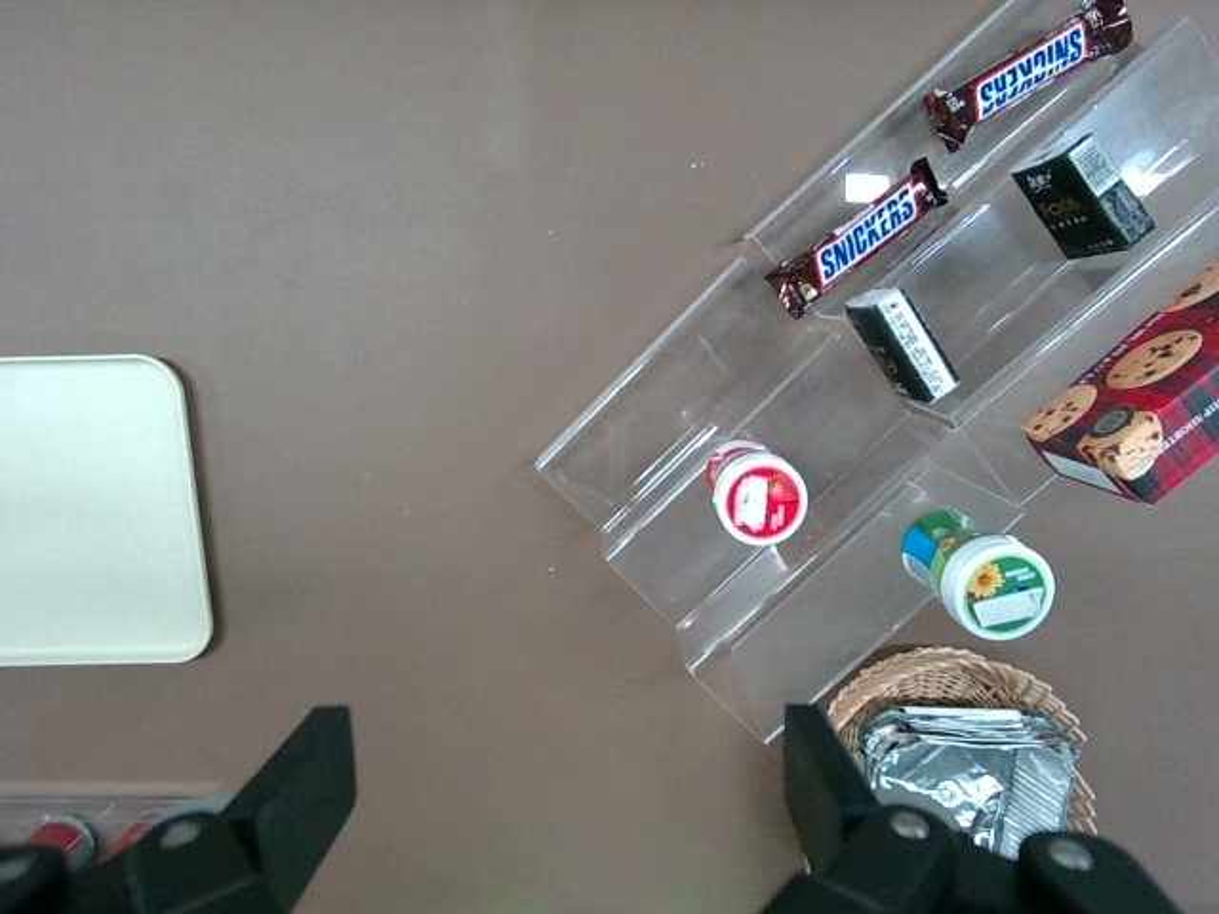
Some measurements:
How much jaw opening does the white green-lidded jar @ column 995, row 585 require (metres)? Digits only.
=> 0.046
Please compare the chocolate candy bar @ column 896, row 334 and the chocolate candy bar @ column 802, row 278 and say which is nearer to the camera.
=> chocolate candy bar @ column 896, row 334
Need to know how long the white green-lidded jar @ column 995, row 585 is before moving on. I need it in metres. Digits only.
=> 0.083
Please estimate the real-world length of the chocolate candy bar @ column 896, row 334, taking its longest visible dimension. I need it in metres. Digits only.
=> 0.073
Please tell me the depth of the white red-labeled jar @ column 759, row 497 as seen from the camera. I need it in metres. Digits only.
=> 0.411
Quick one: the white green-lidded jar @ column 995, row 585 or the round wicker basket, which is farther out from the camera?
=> round wicker basket
